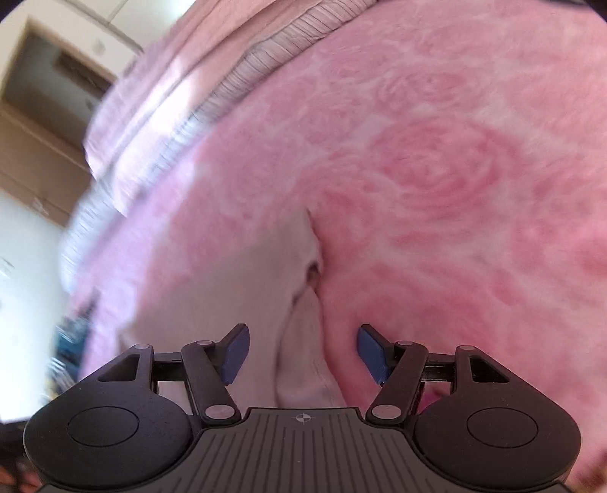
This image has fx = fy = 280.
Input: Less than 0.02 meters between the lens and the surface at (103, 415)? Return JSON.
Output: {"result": false}
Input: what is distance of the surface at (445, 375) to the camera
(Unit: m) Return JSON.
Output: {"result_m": 0.078}
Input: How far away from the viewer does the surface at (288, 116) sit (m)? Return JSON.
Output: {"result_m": 0.355}
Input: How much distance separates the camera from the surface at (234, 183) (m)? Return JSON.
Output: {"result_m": 0.359}
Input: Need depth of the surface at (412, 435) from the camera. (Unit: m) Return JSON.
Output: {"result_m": 0.046}
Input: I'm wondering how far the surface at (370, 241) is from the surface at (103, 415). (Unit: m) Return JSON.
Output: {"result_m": 0.170}
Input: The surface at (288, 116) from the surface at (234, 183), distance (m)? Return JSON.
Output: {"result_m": 0.121}
